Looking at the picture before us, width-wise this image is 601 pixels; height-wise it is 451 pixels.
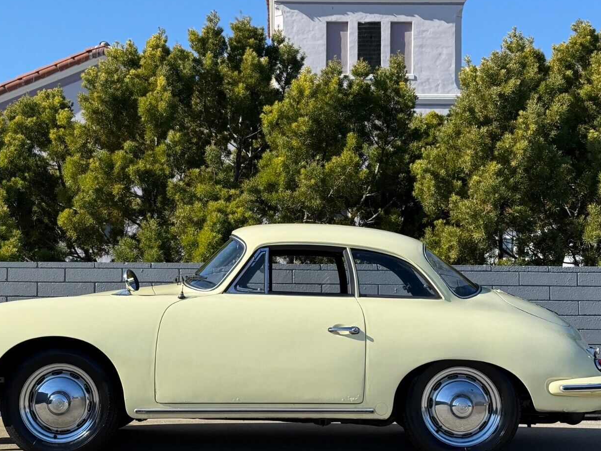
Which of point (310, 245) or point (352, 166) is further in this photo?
point (352, 166)

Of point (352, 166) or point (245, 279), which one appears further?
point (352, 166)

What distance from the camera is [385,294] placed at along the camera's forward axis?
20.5 feet

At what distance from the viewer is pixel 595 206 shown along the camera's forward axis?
10139 mm

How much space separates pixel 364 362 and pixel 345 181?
459 cm

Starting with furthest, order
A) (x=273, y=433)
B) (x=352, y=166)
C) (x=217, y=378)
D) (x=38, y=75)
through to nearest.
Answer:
(x=38, y=75) → (x=352, y=166) → (x=273, y=433) → (x=217, y=378)

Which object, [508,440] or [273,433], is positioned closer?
[508,440]

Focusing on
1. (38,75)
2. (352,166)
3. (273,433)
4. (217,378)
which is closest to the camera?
(217,378)

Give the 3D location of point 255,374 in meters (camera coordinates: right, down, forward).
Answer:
(-0.29, 0.95, 5.88)

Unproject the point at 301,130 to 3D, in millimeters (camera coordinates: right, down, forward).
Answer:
(16, -1082, 10504)

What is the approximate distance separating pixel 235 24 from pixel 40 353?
22.4 ft

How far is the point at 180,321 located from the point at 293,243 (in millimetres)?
950

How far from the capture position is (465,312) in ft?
20.1

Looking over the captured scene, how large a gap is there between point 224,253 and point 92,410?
1.41 metres

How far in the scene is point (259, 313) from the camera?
5973 millimetres

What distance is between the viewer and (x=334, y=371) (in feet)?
19.4

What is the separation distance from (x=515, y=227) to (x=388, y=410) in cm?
476

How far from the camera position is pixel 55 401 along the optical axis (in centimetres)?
586

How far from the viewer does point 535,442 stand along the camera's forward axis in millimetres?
7064

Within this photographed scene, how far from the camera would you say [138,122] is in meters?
11.2

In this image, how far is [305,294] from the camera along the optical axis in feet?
20.1

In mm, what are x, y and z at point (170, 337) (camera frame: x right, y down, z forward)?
(-837, 721, 5897)

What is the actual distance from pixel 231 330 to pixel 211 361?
0.78ft
